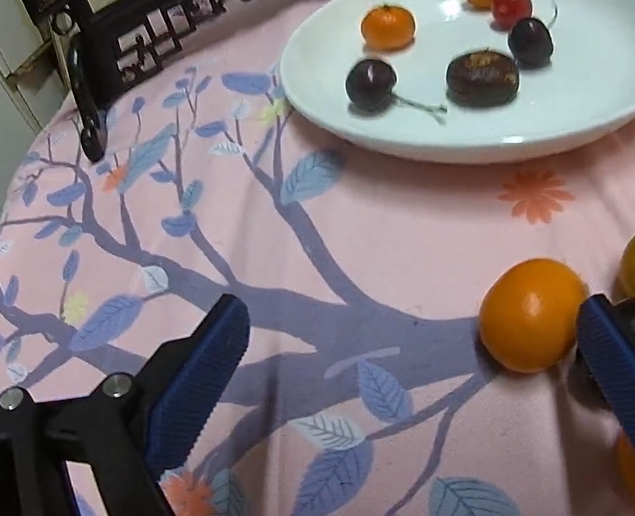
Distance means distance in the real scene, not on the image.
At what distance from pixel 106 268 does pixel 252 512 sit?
165 mm

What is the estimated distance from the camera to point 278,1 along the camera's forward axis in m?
0.373

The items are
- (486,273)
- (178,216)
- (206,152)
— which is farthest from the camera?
(206,152)

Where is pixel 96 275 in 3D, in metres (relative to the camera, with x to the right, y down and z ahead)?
(-0.137, 0.016, 0.238)

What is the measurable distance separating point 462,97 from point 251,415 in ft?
0.614

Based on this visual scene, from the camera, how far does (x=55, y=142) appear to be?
362 mm

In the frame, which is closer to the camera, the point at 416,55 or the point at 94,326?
the point at 94,326

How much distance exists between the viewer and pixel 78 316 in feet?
0.735

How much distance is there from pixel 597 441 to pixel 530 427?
0.025m

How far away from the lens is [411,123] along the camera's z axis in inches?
8.55

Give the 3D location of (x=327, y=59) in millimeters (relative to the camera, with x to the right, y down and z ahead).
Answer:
(4, -135, 271)

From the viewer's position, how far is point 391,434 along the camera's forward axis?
140 millimetres

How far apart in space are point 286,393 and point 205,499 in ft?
0.187

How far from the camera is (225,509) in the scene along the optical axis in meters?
0.141

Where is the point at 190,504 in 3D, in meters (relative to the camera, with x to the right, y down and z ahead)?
(-0.055, 0.099, 0.145)

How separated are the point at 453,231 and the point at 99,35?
13.81 inches

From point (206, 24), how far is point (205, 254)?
31.2 cm

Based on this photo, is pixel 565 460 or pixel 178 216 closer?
pixel 565 460

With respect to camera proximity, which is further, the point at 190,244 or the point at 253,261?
the point at 190,244

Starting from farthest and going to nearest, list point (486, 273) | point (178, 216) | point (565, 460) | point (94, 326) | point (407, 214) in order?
1. point (178, 216)
2. point (94, 326)
3. point (407, 214)
4. point (486, 273)
5. point (565, 460)

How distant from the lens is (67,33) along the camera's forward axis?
0.305 metres

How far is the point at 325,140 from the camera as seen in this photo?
0.772 feet

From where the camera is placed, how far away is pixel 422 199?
0.194m
